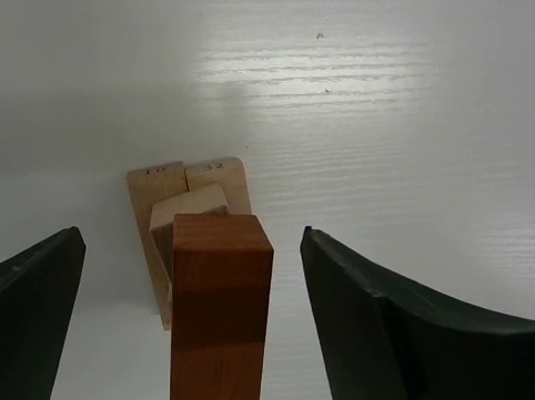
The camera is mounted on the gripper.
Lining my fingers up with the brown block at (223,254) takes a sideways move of 11 millimetres right.
